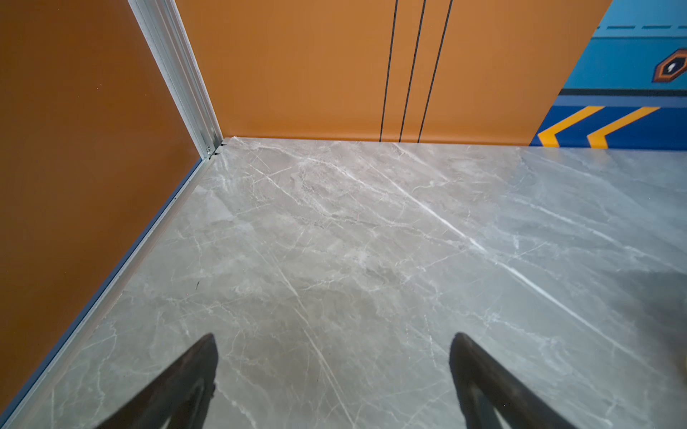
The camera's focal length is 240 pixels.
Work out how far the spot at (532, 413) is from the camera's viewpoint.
About 60 millimetres

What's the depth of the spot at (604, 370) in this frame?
About 198 millimetres

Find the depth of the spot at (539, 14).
About 337 millimetres

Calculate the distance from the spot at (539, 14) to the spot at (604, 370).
About 411 millimetres

